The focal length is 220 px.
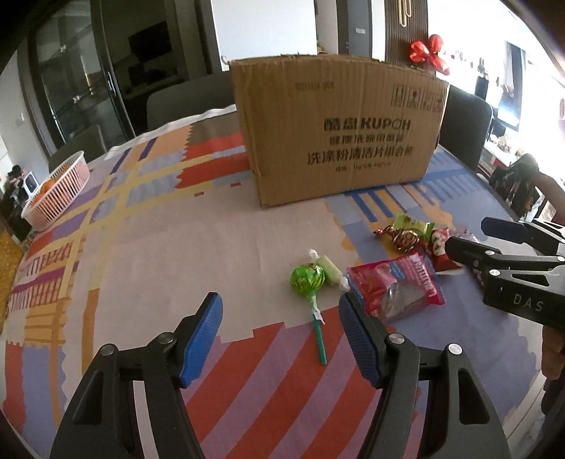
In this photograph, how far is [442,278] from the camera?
0.16 metres

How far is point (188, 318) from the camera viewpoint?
0.289ft

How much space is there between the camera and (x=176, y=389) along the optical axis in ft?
0.17

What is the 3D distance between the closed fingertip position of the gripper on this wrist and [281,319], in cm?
3.9

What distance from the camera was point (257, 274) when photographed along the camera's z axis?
0.19m

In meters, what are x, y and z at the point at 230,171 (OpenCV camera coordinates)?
(-0.071, -0.098, 0.295)

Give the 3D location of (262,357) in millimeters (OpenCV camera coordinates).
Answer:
(-12, 85, 141)

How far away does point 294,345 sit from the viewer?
0.478 ft

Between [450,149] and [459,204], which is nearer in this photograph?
[459,204]

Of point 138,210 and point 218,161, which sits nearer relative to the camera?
point 138,210

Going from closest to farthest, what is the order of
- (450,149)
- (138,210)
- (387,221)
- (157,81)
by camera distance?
(387,221)
(138,210)
(450,149)
(157,81)

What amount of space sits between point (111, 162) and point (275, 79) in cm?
54.5

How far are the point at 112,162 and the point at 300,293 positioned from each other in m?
0.58

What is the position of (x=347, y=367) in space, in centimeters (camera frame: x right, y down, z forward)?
(4.8, 9.1, 13.0)

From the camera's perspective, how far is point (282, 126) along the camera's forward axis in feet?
0.53

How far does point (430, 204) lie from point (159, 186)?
0.39 meters

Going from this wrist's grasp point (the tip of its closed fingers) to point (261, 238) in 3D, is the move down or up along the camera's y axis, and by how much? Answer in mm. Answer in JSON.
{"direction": "up", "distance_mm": 36}

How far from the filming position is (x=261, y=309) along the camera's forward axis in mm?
166

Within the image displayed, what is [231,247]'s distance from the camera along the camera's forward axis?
0.21m

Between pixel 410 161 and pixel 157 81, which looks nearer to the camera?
pixel 410 161

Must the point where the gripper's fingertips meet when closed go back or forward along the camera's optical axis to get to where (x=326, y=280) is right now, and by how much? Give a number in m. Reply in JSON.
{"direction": "forward", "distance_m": 0.039}

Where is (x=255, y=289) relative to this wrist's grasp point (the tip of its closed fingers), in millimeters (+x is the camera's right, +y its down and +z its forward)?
(-20, 6, 47)

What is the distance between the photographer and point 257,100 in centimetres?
14.1

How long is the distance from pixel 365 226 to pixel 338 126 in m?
0.10

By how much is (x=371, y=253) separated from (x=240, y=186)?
0.18 m

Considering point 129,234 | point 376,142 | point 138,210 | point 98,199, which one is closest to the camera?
point 376,142

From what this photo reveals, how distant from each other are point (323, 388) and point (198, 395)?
91 millimetres
